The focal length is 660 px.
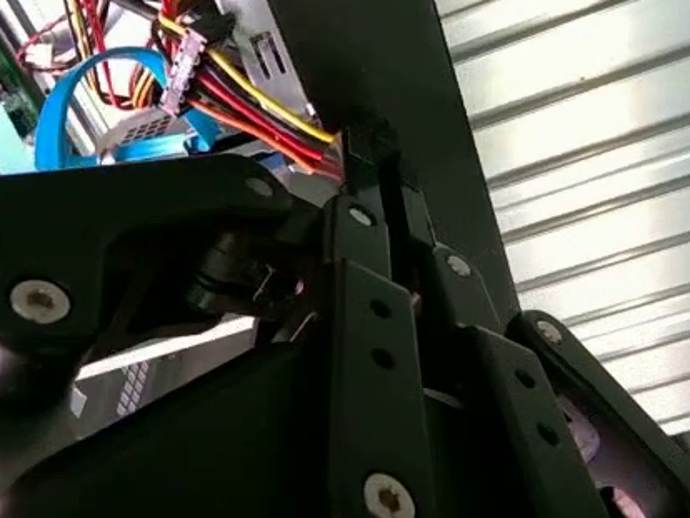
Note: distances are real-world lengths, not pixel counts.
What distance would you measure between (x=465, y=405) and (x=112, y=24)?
0.917ft

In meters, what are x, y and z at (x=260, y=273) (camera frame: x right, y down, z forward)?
(-0.015, 0.003, 0.115)

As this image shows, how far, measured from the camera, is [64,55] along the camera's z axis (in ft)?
0.976

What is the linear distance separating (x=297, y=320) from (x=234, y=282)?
20mm

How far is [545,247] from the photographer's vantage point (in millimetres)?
405

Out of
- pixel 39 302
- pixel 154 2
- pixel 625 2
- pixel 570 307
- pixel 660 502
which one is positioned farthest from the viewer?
pixel 570 307

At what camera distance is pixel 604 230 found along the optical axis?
0.400m

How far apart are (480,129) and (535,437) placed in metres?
0.293

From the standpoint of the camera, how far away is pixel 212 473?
6.8 centimetres

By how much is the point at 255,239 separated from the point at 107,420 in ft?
0.625

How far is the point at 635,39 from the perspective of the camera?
333mm

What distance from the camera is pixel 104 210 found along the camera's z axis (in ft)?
0.287

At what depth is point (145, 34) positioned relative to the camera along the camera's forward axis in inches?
12.11

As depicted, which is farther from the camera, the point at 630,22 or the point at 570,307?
the point at 570,307

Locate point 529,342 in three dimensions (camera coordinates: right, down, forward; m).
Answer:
(0.032, 0.015, 0.118)

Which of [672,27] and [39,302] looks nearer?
[39,302]

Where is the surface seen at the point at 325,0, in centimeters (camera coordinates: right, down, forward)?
(-0.4, -6.0, 15.0)

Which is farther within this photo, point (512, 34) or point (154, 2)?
point (512, 34)

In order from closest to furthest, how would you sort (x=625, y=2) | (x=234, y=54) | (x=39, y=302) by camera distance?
(x=39, y=302) → (x=234, y=54) → (x=625, y=2)

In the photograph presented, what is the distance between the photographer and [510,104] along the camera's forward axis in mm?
351

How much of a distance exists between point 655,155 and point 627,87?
47 millimetres

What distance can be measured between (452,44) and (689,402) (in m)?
0.320

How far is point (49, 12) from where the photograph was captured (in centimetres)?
30.3
